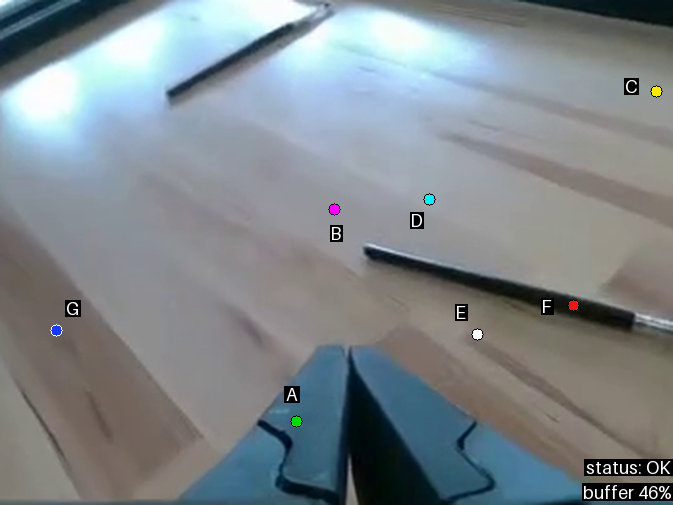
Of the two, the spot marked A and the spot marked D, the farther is the spot marked D.
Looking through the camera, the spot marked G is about 268 mm away.
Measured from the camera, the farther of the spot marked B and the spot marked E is the spot marked B.
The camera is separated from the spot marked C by 309 mm.
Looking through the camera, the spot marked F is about 223 mm away.
